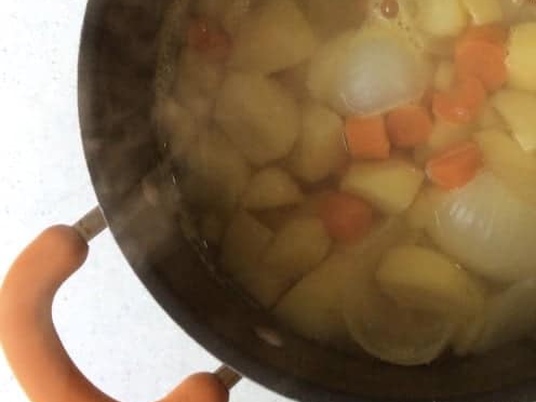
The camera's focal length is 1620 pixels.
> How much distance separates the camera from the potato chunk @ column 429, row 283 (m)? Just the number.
0.652
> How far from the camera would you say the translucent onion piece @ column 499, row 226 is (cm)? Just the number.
64.6
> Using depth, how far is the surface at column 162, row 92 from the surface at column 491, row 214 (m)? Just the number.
0.143
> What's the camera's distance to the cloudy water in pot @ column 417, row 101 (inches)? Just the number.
26.2
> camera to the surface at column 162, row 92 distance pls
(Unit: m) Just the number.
0.661
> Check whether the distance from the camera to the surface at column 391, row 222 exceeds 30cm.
Yes
